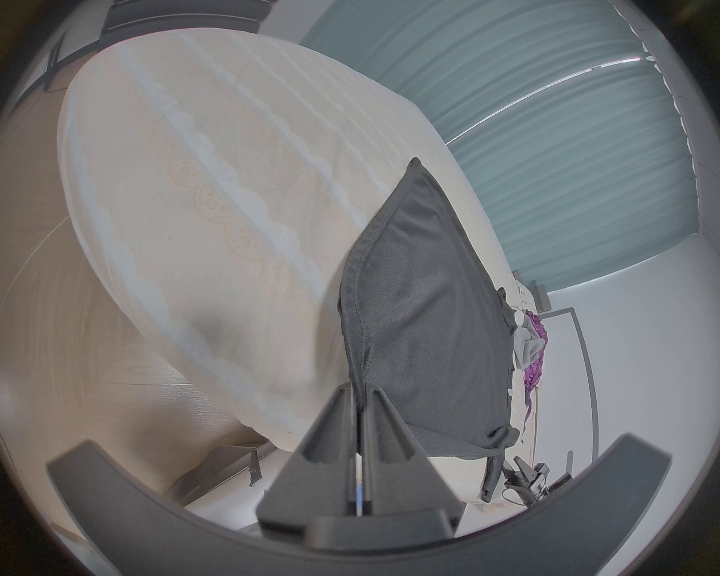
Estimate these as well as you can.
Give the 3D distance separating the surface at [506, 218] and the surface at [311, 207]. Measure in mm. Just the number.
1845
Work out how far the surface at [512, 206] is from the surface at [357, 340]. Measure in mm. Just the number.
1843
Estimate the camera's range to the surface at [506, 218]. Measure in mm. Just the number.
1348
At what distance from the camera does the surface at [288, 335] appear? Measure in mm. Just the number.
103
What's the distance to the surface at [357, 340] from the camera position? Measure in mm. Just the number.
110
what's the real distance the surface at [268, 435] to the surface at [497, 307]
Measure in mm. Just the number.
533
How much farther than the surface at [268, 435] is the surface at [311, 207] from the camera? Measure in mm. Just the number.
40
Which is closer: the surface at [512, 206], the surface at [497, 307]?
surface at [497, 307]
